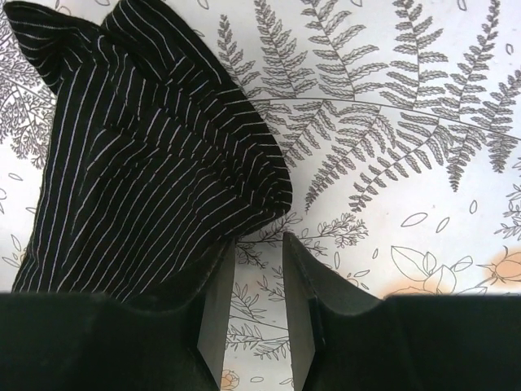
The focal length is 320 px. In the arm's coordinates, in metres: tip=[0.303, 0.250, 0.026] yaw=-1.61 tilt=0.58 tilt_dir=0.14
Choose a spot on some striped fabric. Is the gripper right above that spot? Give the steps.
Striped fabric: at (165, 166)
Spot straight below the gripper: (260, 230)
Offset right in the picture ~ -0.044 m
Offset up in the picture ~ 0.032 m
Picture right, in the arm's axes = (cos(yaw), sin(yaw)) = (cos(-1.61), sin(-1.61)) = (-0.039, -0.999)
Picture up, in the arm's axes = (-sin(yaw), cos(yaw)) = (0.999, -0.039)
Move = offset right * picture right + offset up * picture up = -0.044 * (-0.039, -0.999) + 0.032 * (0.999, -0.039) = (0.034, 0.043) m
New position = tip + move = (0.303, 0.250) + (0.034, 0.043) = (0.337, 0.293) m
Distance to move = sqrt(0.034**2 + 0.043**2) = 0.055 m
Lined up (within 0.02 m)? 0.055 >= 0.02, so no
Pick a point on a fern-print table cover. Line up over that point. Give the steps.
Fern-print table cover: at (387, 99)
Spot straight below the gripper: (260, 230)
Offset right in the picture ~ 0.054 m
Offset up in the picture ~ 0.062 m
Picture right, in the arm's axes = (cos(yaw), sin(yaw)) = (cos(-1.61), sin(-1.61)) = (-0.039, -0.999)
Picture up, in the arm's axes = (-sin(yaw), cos(yaw)) = (0.999, -0.039)
Move = offset right * picture right + offset up * picture up = 0.054 * (-0.039, -0.999) + 0.062 * (0.999, -0.039) = (0.060, -0.056) m
New position = tip + move = (0.303, 0.250) + (0.060, -0.056) = (0.363, 0.194) m
Distance to move = sqrt(0.060**2 + (-0.056)**2) = 0.082 m
Lined up before moving (within 0.02 m)? 0.082 >= 0.02, so no
